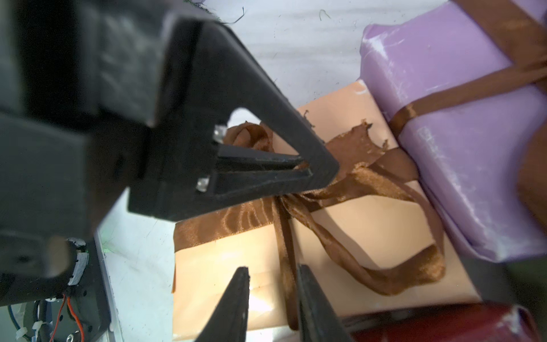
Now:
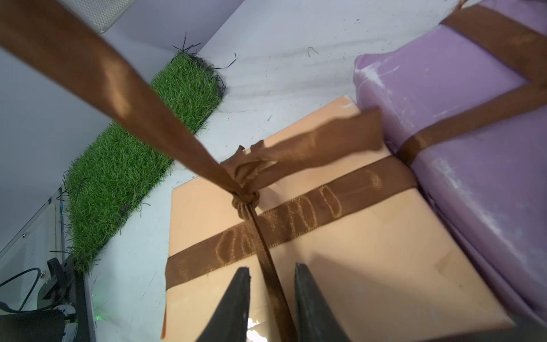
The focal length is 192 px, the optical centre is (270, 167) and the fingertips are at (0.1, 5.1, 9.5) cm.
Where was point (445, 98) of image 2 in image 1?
[439, 74]
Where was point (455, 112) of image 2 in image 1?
[445, 88]
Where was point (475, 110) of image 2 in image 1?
[463, 87]
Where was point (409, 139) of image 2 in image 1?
[401, 109]
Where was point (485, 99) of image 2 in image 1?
[473, 78]
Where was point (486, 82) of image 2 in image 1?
[476, 62]
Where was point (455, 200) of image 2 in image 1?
[430, 162]
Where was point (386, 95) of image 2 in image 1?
[388, 66]
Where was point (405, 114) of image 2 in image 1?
[402, 86]
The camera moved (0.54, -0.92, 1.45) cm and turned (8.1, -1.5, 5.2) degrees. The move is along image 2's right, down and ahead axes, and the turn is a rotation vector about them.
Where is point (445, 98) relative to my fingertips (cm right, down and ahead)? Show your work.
In image 1: (439, 74)
Lens distortion: small, but non-square pixels can throw off triangulation
Estimated depth ≈ 9.6 cm
Right of the camera ≈ 8.8 cm
Down from the camera ≈ -3.2 cm
From the fingertips = (right, down, depth) - fingertips = (8.8, -3.2, 9.6) - (0.1, 5.1, 9.5) = (8.7, -8.3, 0.1) cm
If I closed now, would that point be between the fingertips? no
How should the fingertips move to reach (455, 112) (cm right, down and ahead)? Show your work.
In image 1: (445, 88)
Lens distortion: small, but non-square pixels can throw off triangulation
Estimated depth ≈ 9.2 cm
Right of the camera ≈ 8.9 cm
Down from the camera ≈ -2.4 cm
From the fingertips = (right, down, depth) - fingertips = (8.9, -2.4, 9.2) - (0.1, 5.1, 9.5) = (8.8, -7.5, -0.3) cm
If I closed now, would that point be between the fingertips? no
